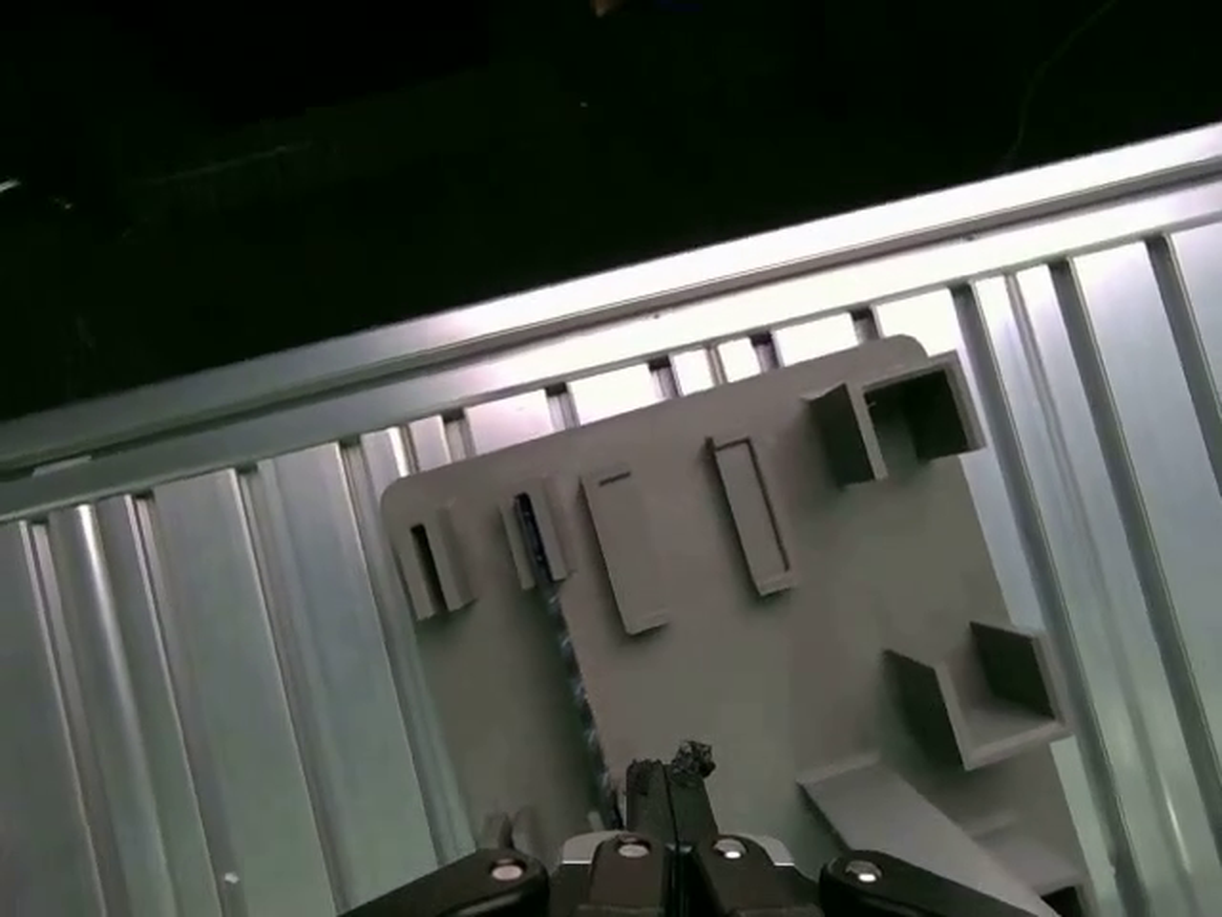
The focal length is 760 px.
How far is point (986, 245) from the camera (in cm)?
28.7
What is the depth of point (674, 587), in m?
0.272
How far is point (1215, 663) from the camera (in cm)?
28.1
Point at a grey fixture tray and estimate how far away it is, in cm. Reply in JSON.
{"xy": [766, 549], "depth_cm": 26.3}
